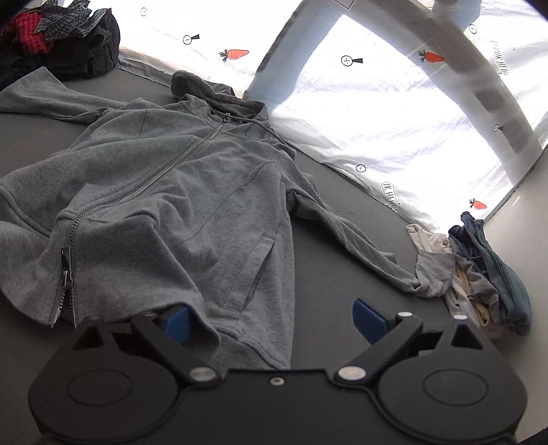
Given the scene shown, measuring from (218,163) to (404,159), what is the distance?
525 mm

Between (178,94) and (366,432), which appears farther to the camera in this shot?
(178,94)

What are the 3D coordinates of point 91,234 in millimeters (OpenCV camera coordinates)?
(-120, -2, 131)

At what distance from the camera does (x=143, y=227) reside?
140mm

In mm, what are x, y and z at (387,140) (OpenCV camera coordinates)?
(287, -260, 602)

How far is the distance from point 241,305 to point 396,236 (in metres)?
0.495

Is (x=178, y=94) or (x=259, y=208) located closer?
(x=259, y=208)

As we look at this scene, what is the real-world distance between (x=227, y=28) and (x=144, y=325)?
0.661 m

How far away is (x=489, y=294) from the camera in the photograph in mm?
391

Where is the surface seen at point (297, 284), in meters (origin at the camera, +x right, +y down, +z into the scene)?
(0.020, 0.052, 0.286)

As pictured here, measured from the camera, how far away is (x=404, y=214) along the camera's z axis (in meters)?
0.716

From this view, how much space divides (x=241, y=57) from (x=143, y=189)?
0.464m

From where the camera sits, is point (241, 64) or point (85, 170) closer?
point (85, 170)

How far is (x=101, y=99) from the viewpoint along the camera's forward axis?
30.1 centimetres

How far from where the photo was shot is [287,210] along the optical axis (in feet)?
1.158

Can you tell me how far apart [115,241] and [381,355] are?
6.01 inches

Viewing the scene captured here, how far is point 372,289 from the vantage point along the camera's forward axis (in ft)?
1.174

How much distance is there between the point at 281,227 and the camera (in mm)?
303

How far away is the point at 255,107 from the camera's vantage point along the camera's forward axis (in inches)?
22.33

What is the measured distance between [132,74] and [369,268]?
734 mm

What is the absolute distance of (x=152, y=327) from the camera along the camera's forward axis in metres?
0.076

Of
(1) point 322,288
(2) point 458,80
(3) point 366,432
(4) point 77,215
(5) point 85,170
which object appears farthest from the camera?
(2) point 458,80

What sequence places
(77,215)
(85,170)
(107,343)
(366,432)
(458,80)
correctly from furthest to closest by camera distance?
(458,80) > (85,170) > (77,215) > (107,343) > (366,432)
